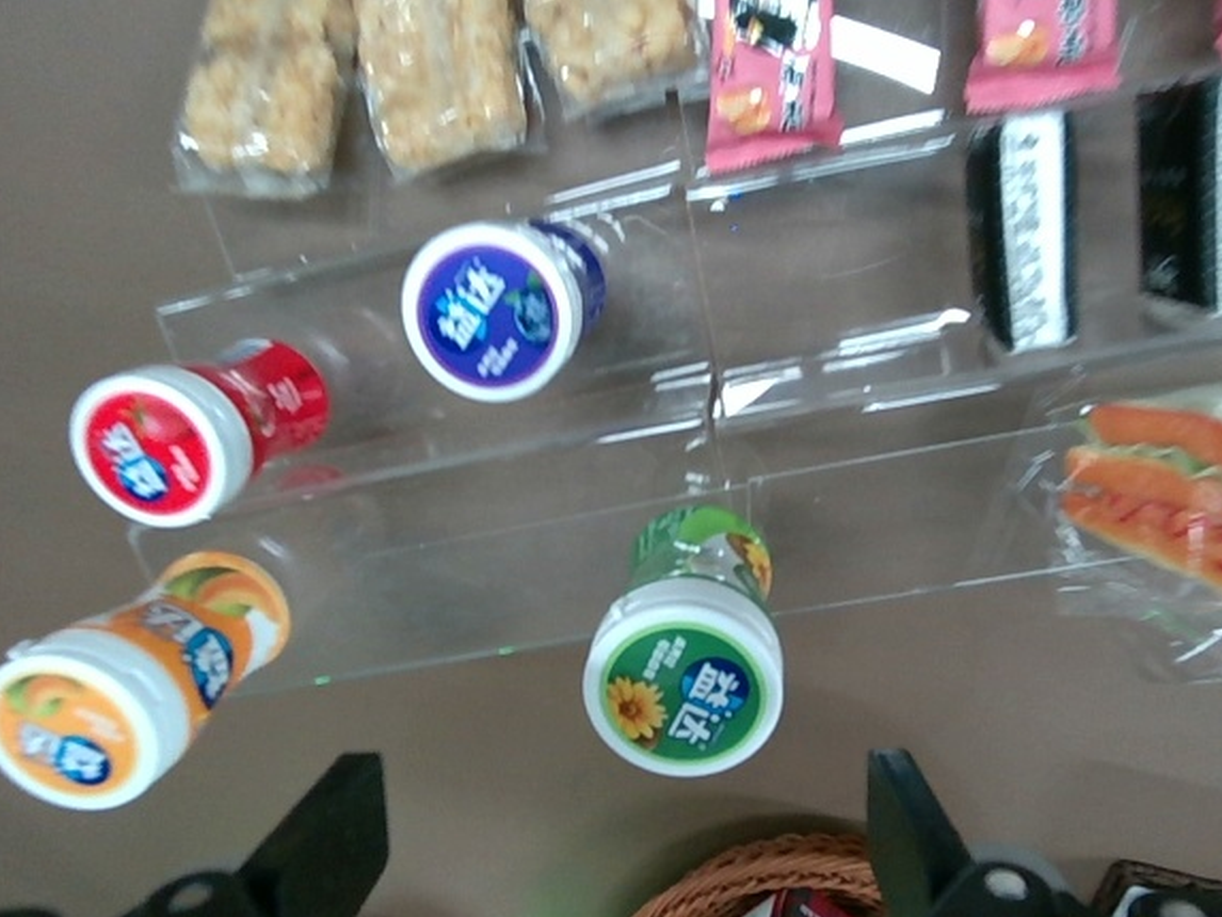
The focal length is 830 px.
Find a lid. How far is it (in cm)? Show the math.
Location: (493, 306)
Opposite edges: (404, 313), (583, 313)
Size in the image = 583 - 404 = 179 px
Physical size ~ 5.7 cm
Distance = focal length * physical size / size in the image = 830 * 5.7 / 179 = 26.4 cm
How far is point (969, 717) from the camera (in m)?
0.48
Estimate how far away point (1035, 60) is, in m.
0.32
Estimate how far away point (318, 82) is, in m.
0.35
